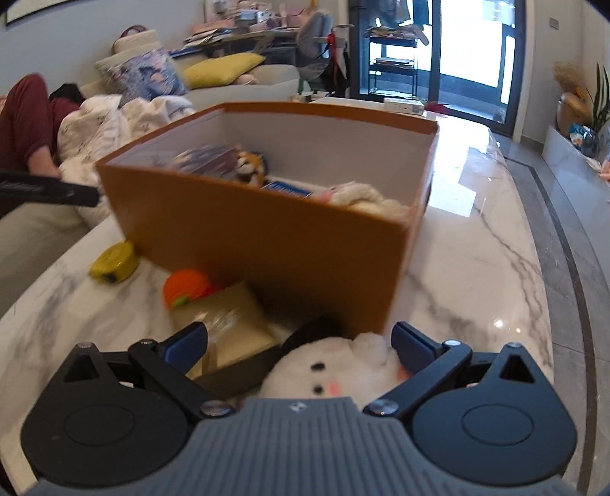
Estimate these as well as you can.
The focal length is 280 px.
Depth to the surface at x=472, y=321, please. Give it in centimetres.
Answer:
Around 20.8 centimetres.
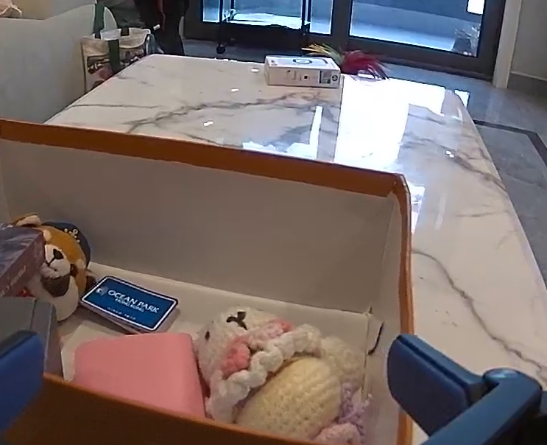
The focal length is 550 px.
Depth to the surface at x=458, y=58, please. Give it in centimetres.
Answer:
Around 274.5 centimetres.
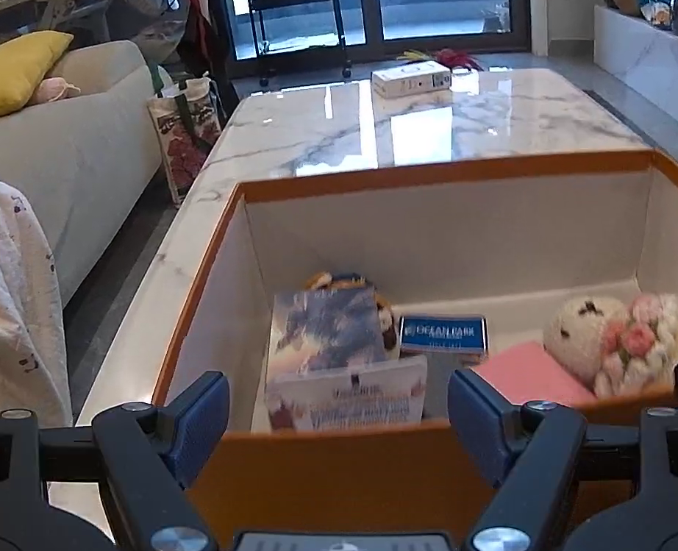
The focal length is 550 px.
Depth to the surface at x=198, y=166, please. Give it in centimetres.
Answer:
Around 151.4 centimetres.
